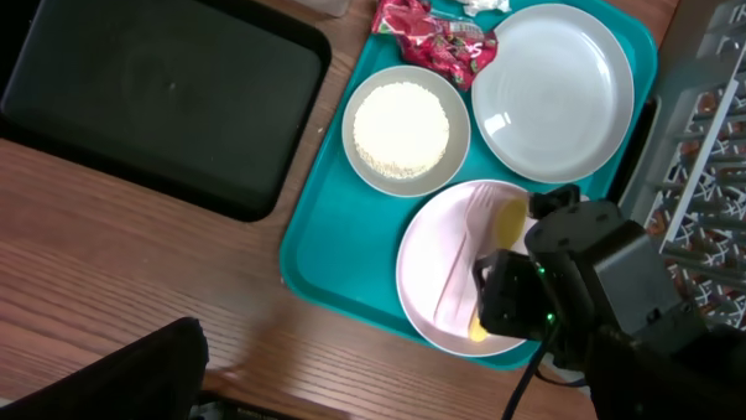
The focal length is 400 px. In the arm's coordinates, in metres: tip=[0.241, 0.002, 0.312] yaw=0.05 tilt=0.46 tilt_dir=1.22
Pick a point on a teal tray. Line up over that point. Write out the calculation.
Teal tray: at (350, 221)
Where the gripper would land: (336, 218)
Offset right in the image ≈ 0.014 m
Offset up in the image ≈ -0.003 m
Image right, in the arm's axes = (cos(yaw), sin(yaw)) = (cos(0.05), sin(0.05)) = (0.999, 0.050)
Image up, in the arm's axes = (-sin(yaw), cos(yaw)) = (-0.050, 0.999)
Move = offset right × image right + offset up × image up = 0.014 × (0.999, 0.050) + (-0.003) × (-0.050, 0.999) = (0.014, -0.002) m
Goal = tip + move = (0.241, 0.002) + (0.014, -0.002) = (0.255, 0.000) m
Length of the move = √(0.014² + (-0.002)²) = 0.014 m
Lined up before moving (within 0.02 m)? 0.014 < 0.02, so yes
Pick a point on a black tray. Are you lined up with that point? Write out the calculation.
Black tray: at (163, 74)
Where the gripper would land: (336, 218)
Offset right in the image ≈ -0.162 m
Offset up in the image ≈ 0.136 m
Image right, in the arm's axes = (cos(yaw), sin(yaw)) = (cos(0.05), sin(0.05)) = (0.999, 0.050)
Image up, in the arm's axes = (-sin(yaw), cos(yaw)) = (-0.050, 0.999)
Move = offset right × image right + offset up × image up = -0.162 × (0.999, 0.050) + 0.136 × (-0.050, 0.999) = (-0.169, 0.128) m
Goal = tip + move = (0.241, 0.002) + (-0.169, 0.128) = (0.072, 0.130) m
Length of the move = √((-0.169)² + 0.128²) = 0.212 m
Lined up (within 0.02 m)? 0.212 ≥ 0.02, so no
